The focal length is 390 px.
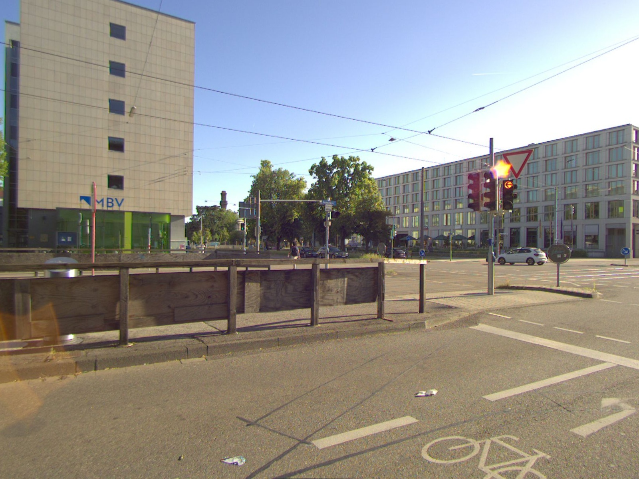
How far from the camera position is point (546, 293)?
11281 millimetres

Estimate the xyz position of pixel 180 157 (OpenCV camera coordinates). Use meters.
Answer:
(-13.67, -7.74, 38.42)

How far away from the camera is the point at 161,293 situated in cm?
528

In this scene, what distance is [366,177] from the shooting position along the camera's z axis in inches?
2743

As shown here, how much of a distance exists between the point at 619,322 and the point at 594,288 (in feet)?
19.9

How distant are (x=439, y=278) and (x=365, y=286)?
33.3ft

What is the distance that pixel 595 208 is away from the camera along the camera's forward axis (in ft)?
245

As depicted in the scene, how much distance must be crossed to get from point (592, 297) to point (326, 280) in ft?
28.4

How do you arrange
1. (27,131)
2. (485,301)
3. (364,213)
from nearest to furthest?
(485,301) < (27,131) < (364,213)

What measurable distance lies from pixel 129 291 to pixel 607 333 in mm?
7650

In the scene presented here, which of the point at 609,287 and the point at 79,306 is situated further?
the point at 609,287

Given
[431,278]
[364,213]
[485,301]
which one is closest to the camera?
[485,301]

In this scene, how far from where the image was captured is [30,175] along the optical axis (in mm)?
32186

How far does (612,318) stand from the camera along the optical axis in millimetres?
8079

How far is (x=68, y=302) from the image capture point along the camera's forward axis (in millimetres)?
4724

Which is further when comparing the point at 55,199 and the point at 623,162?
the point at 623,162

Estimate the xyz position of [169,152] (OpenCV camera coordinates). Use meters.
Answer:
(-14.54, -8.10, 37.92)

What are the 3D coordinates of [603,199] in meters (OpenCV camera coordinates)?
(52.53, -7.14, 73.84)

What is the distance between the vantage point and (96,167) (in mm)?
34655

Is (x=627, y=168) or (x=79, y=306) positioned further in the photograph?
(x=627, y=168)

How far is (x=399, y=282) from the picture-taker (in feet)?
49.1

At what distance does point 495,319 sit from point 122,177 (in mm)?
36113

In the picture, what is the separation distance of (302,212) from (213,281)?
67.2 meters
